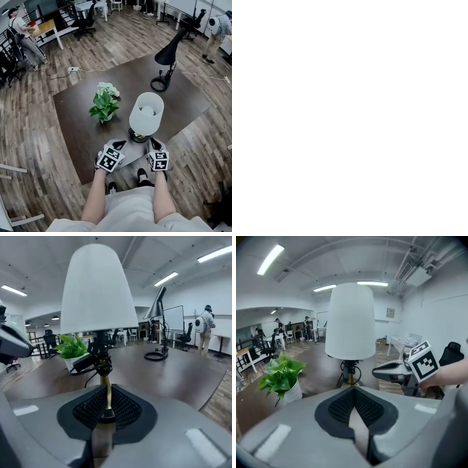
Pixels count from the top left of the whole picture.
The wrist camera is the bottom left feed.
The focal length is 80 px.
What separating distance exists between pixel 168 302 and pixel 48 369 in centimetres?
515.7

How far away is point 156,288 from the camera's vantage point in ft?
11.250

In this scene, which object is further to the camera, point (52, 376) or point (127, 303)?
point (52, 376)

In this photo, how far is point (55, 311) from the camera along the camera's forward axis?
2.750 meters

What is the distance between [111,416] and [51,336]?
11.932 feet

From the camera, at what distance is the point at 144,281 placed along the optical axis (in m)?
3.003

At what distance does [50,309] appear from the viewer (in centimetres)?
266.0

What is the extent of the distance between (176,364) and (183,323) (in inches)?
114.69

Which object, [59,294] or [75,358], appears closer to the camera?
[75,358]

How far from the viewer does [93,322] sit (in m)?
0.099

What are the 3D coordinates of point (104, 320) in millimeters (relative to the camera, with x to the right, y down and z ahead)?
(-15, -43, 103)

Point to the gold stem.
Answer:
(109,397)

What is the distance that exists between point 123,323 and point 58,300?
4203mm

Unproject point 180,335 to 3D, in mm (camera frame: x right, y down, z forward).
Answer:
(2767, -634, 2848)

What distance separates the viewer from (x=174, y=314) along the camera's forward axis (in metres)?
2.489

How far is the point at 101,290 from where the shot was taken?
0.095 meters

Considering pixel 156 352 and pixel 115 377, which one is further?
pixel 156 352

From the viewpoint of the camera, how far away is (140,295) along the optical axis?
364.2cm
